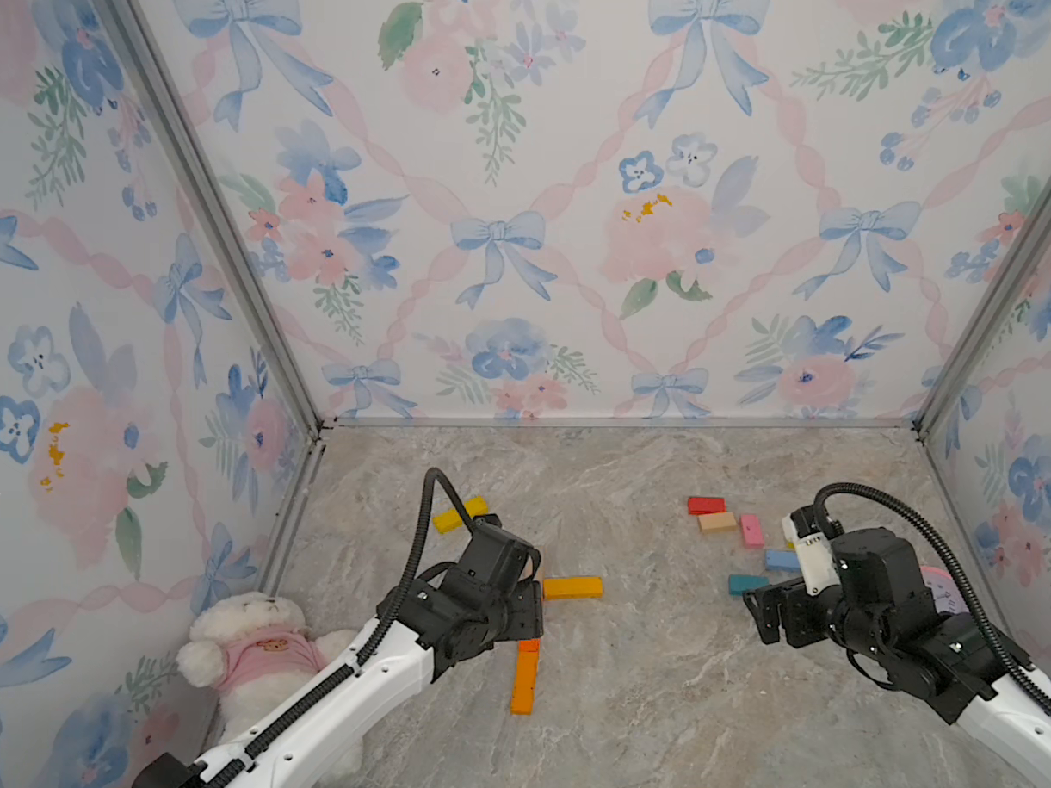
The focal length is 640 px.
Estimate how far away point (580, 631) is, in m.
0.958
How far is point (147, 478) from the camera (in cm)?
79.3
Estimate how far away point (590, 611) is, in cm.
98.4
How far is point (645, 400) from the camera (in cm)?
122.5
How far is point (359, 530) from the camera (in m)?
1.071
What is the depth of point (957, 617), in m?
0.560
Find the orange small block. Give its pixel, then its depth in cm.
(524, 690), 89.6 cm
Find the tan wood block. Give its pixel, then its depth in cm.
(711, 522), 107.1 cm
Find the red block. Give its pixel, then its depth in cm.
(697, 505), 110.9 cm
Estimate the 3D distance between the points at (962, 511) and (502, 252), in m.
0.922
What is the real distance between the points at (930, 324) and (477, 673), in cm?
93.7
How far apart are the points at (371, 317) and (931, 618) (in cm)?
93.5
